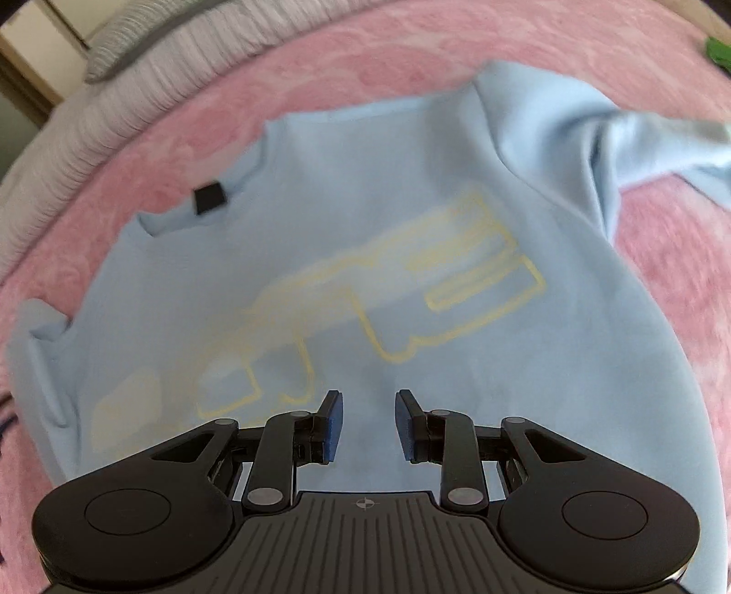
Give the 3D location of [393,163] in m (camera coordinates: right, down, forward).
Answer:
(0.022, -0.098, 0.208)

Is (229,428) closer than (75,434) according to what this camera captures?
Yes

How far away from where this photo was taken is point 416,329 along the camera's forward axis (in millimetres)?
166

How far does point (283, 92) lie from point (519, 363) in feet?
1.008

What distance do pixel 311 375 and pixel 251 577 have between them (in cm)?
13.5

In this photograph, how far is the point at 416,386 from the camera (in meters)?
0.157

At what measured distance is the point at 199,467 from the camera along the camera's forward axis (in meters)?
0.064

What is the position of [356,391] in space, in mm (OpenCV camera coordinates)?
(-1, 37, 163)

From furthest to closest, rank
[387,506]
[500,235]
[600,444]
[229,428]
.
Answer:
1. [500,235]
2. [600,444]
3. [229,428]
4. [387,506]

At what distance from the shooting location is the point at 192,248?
0.753ft

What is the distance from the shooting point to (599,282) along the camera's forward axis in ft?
0.481

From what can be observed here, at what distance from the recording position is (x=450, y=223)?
7.17 inches

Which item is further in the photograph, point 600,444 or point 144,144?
point 144,144

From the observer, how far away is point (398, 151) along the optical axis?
21.0 cm

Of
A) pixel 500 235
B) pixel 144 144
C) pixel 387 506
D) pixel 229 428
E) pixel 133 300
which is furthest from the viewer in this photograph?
pixel 144 144

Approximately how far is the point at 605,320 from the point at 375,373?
0.394 ft

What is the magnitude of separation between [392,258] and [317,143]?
4.72 inches

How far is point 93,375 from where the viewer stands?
21.8 cm

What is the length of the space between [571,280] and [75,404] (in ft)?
1.225

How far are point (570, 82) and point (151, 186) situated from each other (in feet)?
1.244

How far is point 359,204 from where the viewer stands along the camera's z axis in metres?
0.202

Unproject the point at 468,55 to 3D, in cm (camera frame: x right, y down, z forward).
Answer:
(10.1, -23.9, 24.0)
